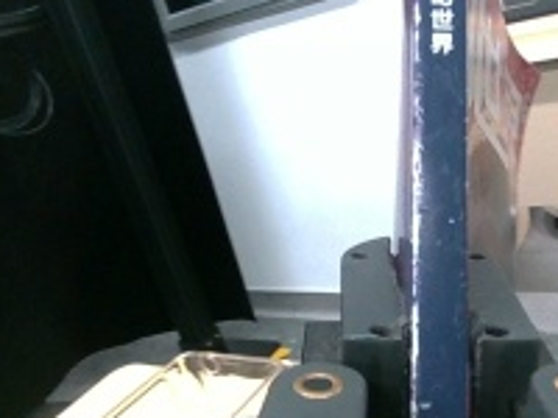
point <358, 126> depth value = 151.3 centimetres
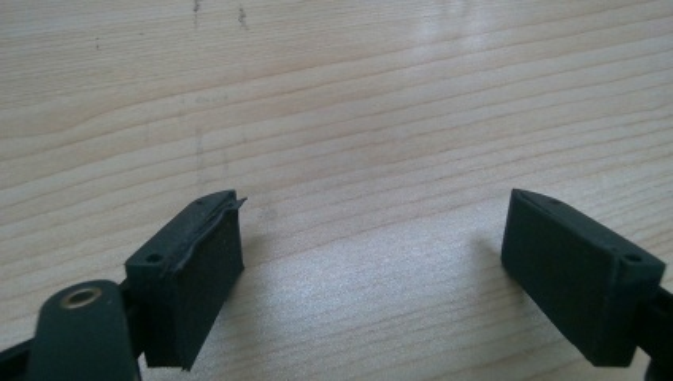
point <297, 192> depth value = 11.8 centimetres
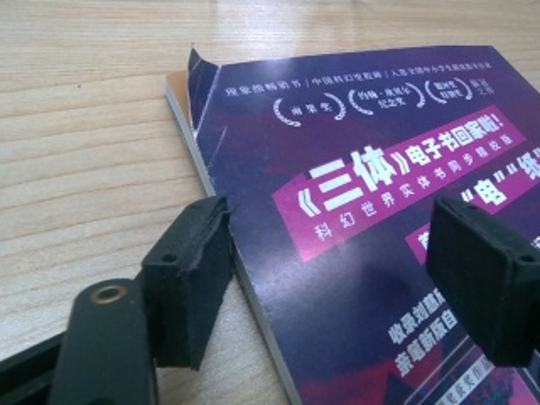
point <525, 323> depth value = 6.4 centimetres
